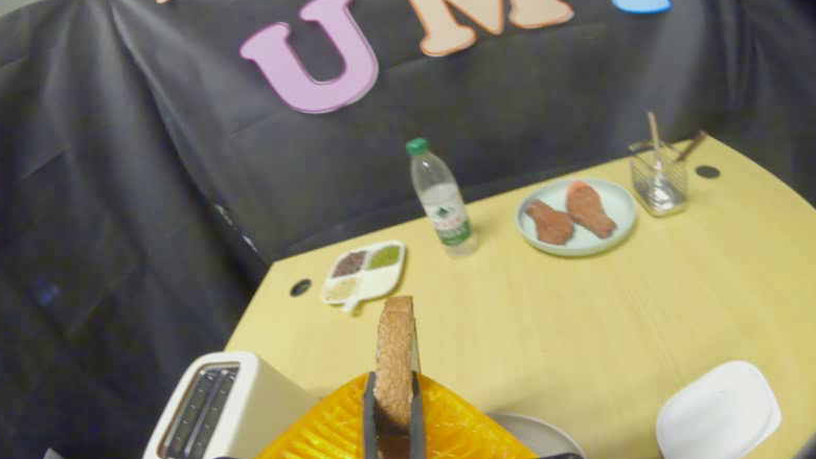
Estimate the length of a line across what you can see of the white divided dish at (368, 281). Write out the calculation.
Real size ≈ 17.6 cm
Edges: (321, 293), (405, 254)
Size in the image = √((405 − 321)² + (293 − 254)²) = 93 px
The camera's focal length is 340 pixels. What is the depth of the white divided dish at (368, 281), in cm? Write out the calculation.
Depth = focal length × real size / size in the image = 340 × 17.6 / 93 = 64.3 cm
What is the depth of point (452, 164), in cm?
79.7
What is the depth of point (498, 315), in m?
0.449
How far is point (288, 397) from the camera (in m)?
0.302
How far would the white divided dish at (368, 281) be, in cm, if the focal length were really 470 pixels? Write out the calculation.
Depth = focal length × real size / size in the image = 470 × 17.6 / 93 = 88.9 cm
